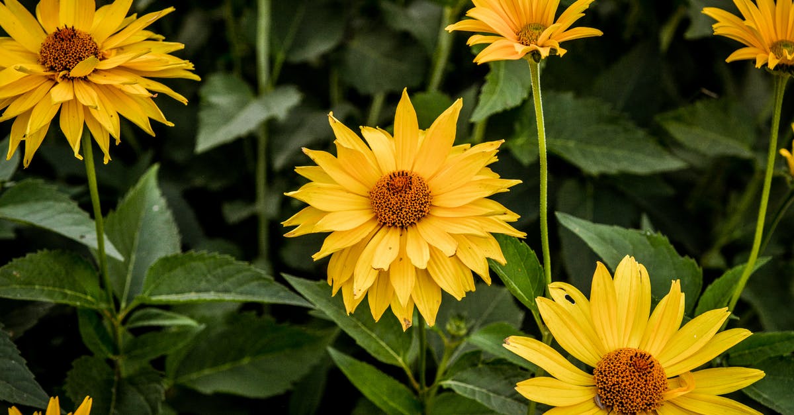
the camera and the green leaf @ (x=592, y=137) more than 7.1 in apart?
Yes.
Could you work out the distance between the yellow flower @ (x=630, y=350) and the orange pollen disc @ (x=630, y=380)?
0.9 cm.
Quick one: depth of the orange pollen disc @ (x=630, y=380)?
27.2 cm.
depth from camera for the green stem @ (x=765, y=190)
29.2 cm.
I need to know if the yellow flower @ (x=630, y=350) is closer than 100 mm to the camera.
No.
